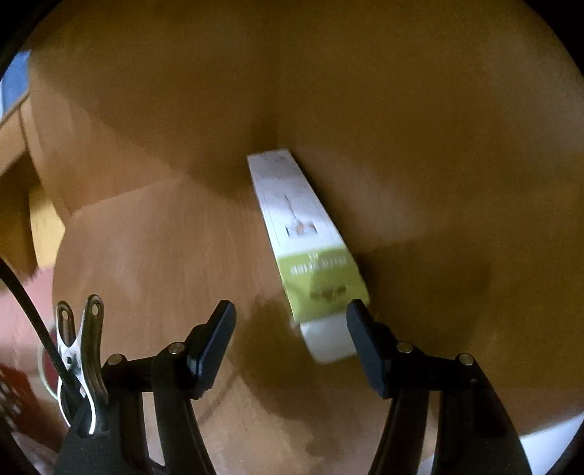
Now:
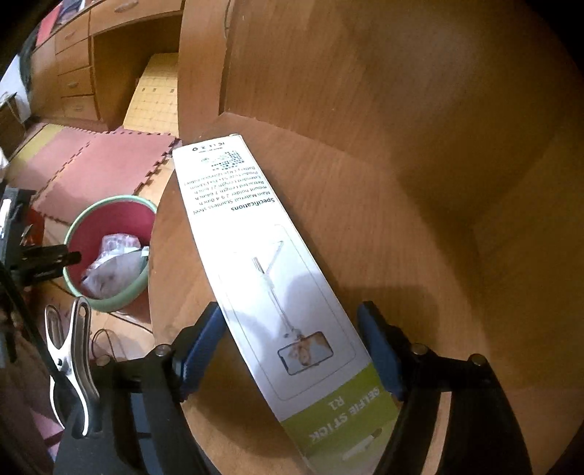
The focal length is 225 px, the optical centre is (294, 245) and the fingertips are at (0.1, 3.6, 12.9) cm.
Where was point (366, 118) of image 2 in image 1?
[136, 152]
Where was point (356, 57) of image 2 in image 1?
[105, 125]
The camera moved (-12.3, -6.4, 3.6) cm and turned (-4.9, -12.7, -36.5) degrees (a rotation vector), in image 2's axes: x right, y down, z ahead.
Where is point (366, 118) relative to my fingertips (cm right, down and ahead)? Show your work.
Match in image 1: (136, 152)
Lens distortion: too large to triangulate
Estimated depth ≈ 23.4 cm
Right of the camera ≈ 8.9 cm
Down from the camera ≈ -15.6 cm
Offset = (right, down, depth) - fingertips = (8.9, -15.6, 23.4) - (0.1, 3.6, 12.9) = (8.8, -19.2, 10.5) cm
If I closed now, would that point be between the fingertips? no
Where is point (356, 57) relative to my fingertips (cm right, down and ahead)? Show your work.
Match in image 1: (105, 125)
Lens distortion: too large to triangulate
Estimated depth ≈ 17.7 cm
Right of the camera ≈ 6.9 cm
Down from the camera ≈ -20.8 cm
Offset = (right, down, depth) - fingertips = (6.9, -20.8, 17.7) - (0.1, 3.6, 12.9) = (6.8, -24.4, 4.8) cm
If I closed now, would that point be between the fingertips? no
